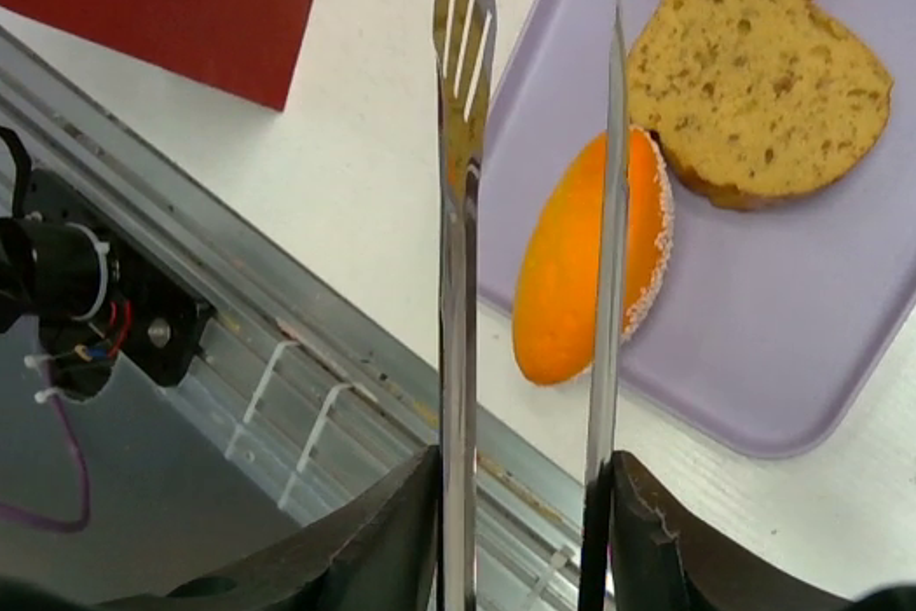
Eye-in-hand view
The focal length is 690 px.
Q: Want to know: the slice at (765, 100) or the orange bun at (559, 276), nearer the gripper tips?
A: orange bun
Q: What's the along-axis gap between the gripper tips and the lavender rectangular plastic tray at (780, 309)? Give it in centimetres. Digits only.
A: 14.2
Q: The lavender rectangular plastic tray at (780, 309), relative to the gripper: left side or right side?
A: right
